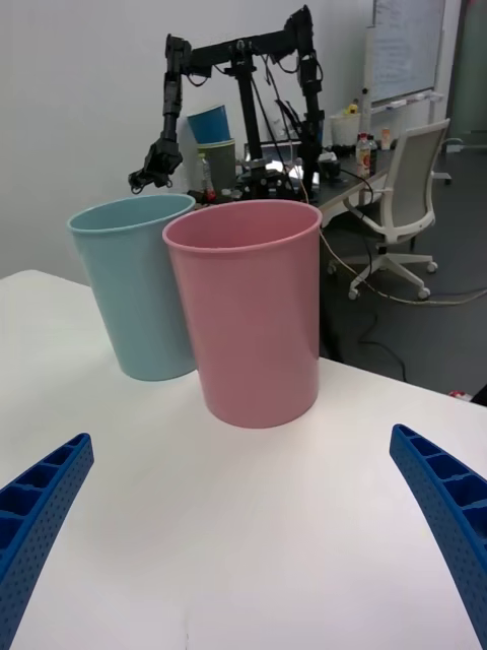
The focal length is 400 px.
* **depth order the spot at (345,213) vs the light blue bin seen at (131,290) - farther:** The spot at (345,213)
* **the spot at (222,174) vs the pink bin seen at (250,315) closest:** The pink bin seen at (250,315)
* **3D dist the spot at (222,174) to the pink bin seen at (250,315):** 1.820 metres
